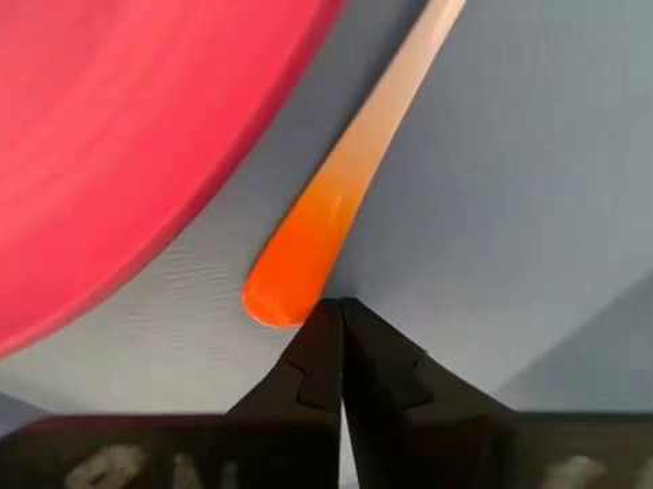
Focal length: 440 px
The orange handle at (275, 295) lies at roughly 4 inches from the camera.
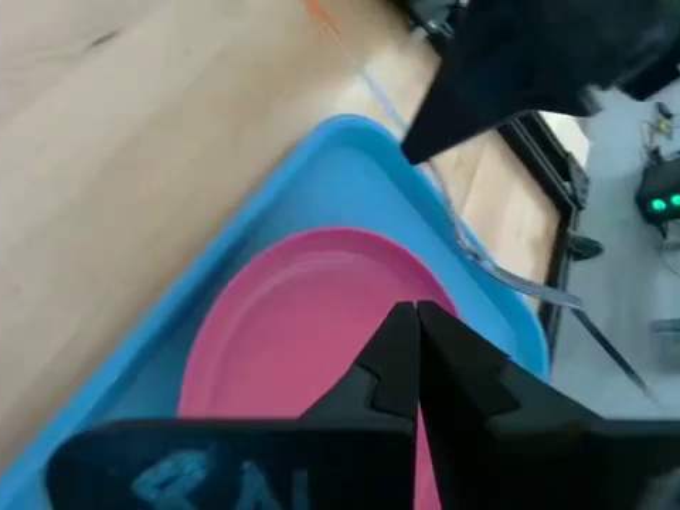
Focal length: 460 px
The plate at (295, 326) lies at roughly 12 inches from the camera.
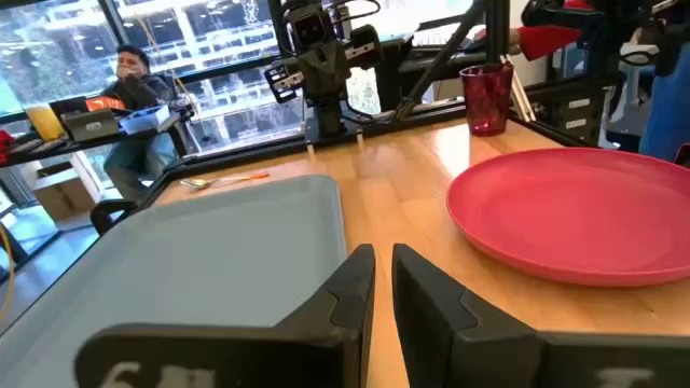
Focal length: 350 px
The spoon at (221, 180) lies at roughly 28 inches from the camera.
